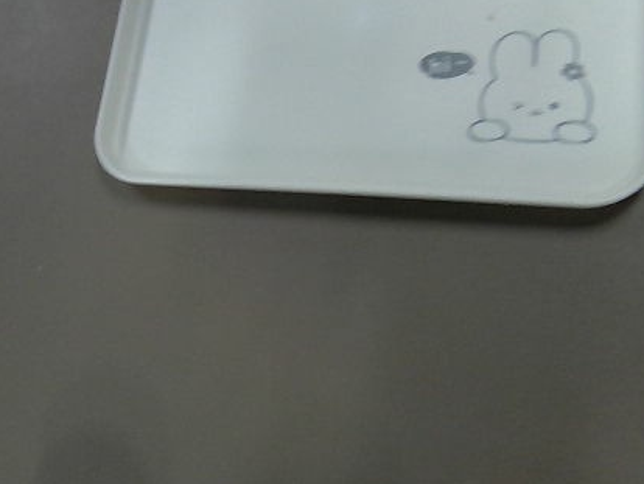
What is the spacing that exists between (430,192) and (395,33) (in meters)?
0.098

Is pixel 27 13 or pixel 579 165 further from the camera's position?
pixel 27 13

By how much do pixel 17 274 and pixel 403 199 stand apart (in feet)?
0.780

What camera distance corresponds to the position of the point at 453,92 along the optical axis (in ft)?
1.271

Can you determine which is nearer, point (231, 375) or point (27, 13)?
point (231, 375)

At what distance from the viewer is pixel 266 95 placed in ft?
1.363

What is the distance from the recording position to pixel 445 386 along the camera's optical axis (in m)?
0.353

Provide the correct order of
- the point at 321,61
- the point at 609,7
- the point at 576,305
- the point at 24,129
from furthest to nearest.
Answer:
the point at 24,129 → the point at 321,61 → the point at 609,7 → the point at 576,305

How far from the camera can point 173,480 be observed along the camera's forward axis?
0.374 meters

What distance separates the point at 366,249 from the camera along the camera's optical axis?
0.379m

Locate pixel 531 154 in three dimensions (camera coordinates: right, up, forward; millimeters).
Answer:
(105, 44, 369)

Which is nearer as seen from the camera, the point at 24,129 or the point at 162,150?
the point at 162,150

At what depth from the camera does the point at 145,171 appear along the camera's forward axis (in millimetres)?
422

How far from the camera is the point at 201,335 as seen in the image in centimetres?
39.0

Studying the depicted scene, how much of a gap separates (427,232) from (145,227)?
16.3 cm

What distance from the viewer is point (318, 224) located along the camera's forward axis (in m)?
0.389

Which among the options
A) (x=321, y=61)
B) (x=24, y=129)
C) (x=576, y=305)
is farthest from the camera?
(x=24, y=129)

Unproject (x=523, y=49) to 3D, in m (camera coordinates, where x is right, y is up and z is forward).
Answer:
(0.105, 0.101, 0.384)

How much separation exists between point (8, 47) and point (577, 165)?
1.217ft

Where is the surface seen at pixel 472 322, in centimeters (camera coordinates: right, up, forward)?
(7.3, -3.9, 35.7)

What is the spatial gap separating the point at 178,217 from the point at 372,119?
0.407ft

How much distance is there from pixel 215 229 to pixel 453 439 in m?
0.168

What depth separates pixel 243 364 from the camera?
380mm
